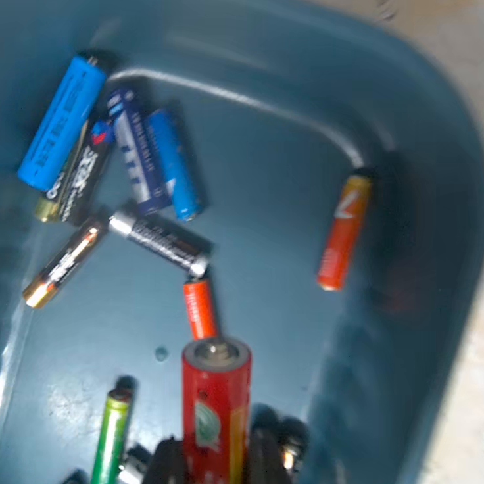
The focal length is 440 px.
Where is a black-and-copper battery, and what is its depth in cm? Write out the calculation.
Position in the image: (75, 252)
Edges: (28, 305), (103, 219)
Apparent span = √((103 − 28)² + (305 − 219)²) = 114 px
Physical span ≈ 4.6 cm
Distance = focal length × physical span / apparent span = 440 × 4.6 / 114 = 17.8 cm
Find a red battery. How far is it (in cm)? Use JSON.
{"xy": [216, 359], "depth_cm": 8.0}
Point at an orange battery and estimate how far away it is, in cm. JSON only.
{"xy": [348, 216], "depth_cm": 17.3}
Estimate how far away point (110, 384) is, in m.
0.188
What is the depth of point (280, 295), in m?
0.182
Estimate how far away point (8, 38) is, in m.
0.135
